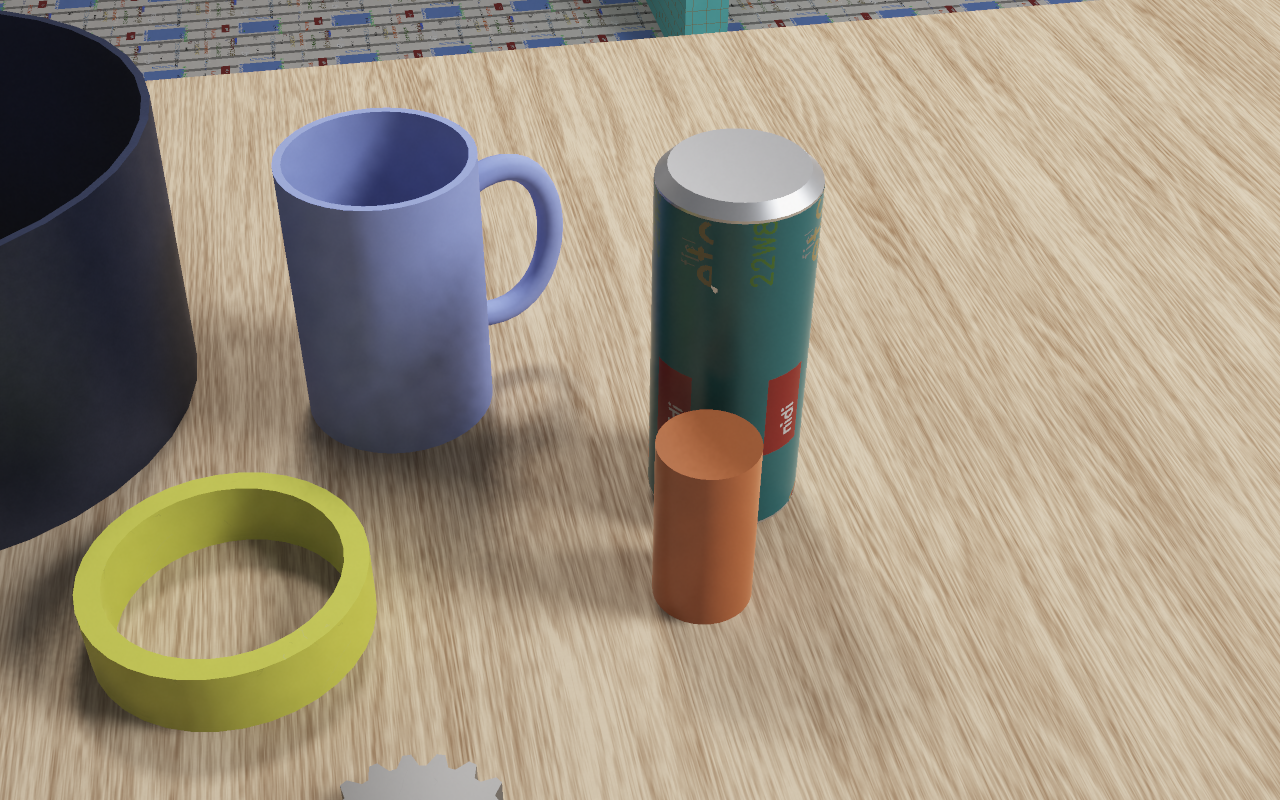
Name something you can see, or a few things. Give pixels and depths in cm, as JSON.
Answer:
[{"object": "can", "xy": [735, 290], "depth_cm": 46.9}]

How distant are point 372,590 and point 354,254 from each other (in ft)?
0.37

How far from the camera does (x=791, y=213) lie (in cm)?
45.7

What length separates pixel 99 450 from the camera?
0.54 m

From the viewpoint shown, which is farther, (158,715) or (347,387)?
(347,387)

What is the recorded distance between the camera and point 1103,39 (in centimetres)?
84.4

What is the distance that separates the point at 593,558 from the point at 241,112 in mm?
364

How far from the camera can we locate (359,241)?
0.51 metres

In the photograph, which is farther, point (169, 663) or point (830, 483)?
point (830, 483)

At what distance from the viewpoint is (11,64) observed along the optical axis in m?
0.60

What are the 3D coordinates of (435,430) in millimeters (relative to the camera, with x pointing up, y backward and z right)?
(-11, -567, -76)

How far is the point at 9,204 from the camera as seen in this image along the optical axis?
0.65 m

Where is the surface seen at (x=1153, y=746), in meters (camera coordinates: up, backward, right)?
(-0.106, -0.466, 0.157)

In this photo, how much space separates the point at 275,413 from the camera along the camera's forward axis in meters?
0.58

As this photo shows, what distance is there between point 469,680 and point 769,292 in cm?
15.4

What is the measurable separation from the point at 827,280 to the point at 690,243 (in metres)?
0.21

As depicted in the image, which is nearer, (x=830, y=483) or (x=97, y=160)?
(x=830, y=483)

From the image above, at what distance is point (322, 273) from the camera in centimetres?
52.2
